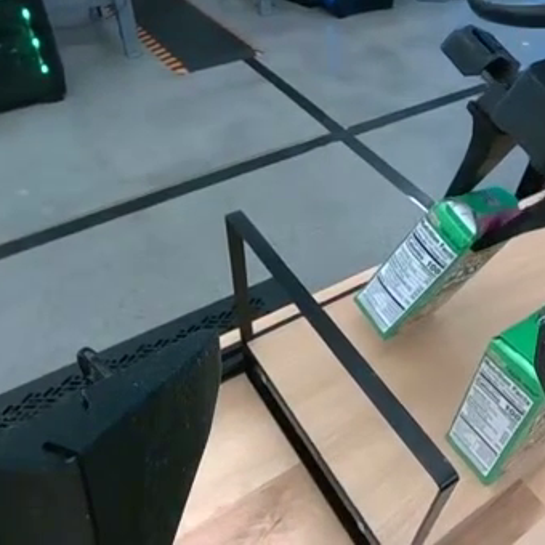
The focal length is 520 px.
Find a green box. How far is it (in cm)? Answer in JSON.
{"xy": [436, 262], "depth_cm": 35.5}
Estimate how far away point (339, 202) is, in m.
1.97
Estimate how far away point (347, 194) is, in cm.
200.9
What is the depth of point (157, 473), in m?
0.08
